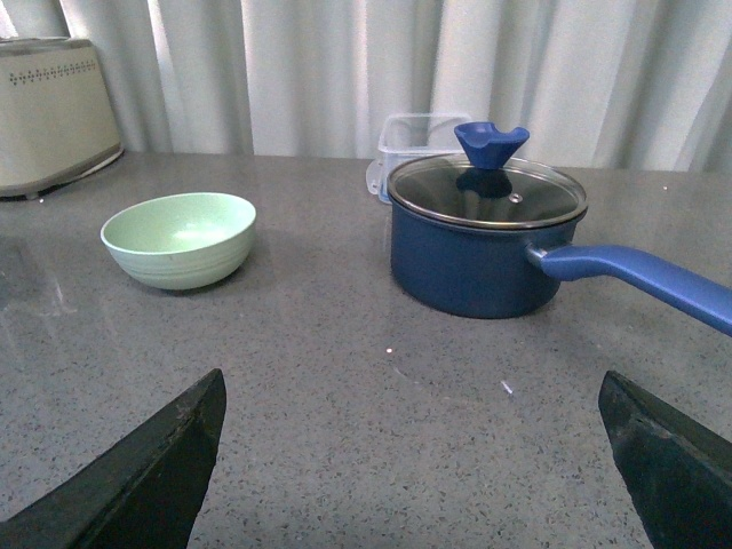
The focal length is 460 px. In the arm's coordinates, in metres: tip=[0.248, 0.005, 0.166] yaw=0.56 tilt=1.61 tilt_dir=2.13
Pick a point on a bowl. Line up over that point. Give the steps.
Bowl: pixel (145, 233)
Where the gripper would land: below the picture
Offset right in the picture ≈ -0.224 m
Offset up in the picture ≈ 0.332 m
Picture right, in the arm's axes = (cos(yaw), sin(yaw)) = (cos(0.56), sin(0.56)) = (0.847, 0.531)
Picture up, in the arm's axes = (-sin(yaw), cos(yaw)) = (-0.531, 0.847)
Move = offset right · picture right + offset up · picture up = -0.224 · (0.847, 0.531) + 0.332 · (-0.531, 0.847) = (-0.366, 0.162) m
Goal = tip + move = (0.248, 0.005) + (-0.366, 0.162) = (-0.118, 0.167) m
Length of the move = √((-0.366)² + 0.162²) = 0.400 m
Lined up before moving (within 0.02 m)? 0.400 ≥ 0.02, so no
